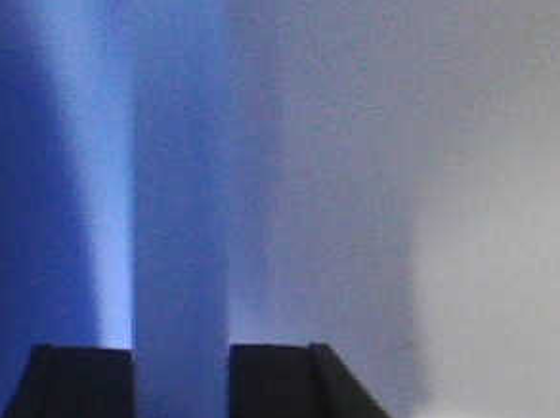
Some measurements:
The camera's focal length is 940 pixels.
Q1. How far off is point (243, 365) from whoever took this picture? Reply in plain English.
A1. About 0.100 meters.

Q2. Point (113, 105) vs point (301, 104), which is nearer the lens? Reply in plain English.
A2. Looks like point (301, 104).

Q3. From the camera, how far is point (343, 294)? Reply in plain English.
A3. The camera is 0.159 meters from point (343, 294).

